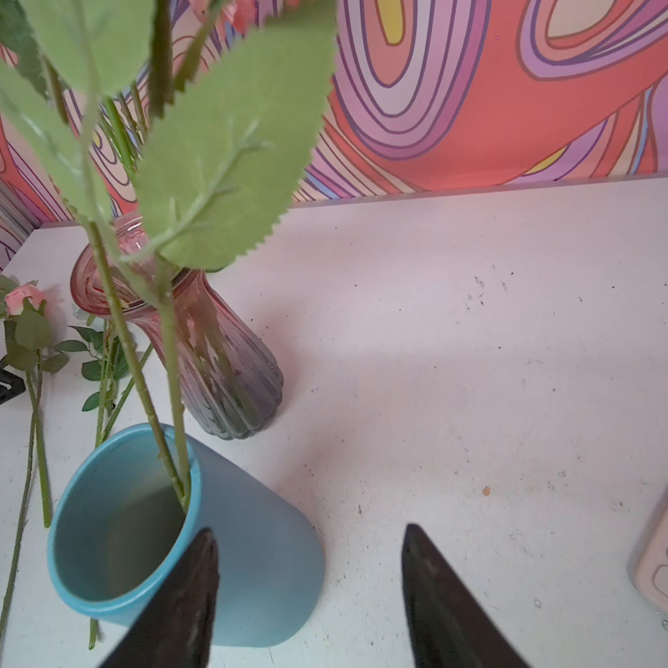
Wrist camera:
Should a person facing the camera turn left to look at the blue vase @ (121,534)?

no

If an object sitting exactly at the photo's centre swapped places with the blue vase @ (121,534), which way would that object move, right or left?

left

